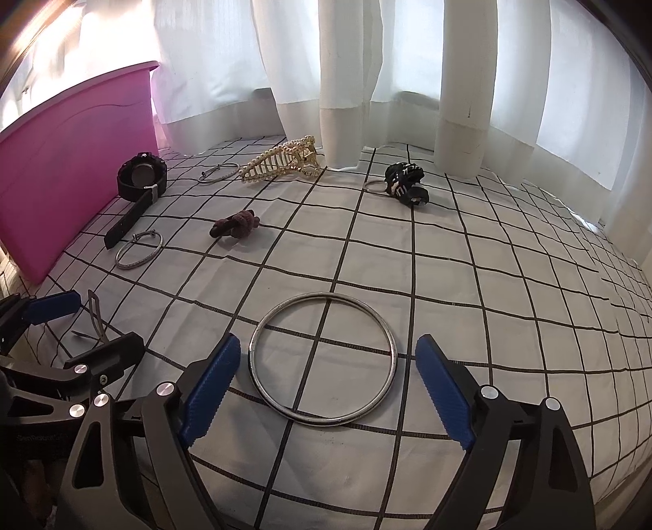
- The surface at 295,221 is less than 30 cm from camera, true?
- Yep
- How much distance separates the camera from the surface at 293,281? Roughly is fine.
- 15 cm
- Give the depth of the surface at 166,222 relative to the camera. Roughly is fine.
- 19 cm
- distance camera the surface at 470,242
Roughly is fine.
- 18 cm
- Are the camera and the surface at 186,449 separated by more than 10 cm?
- Nope
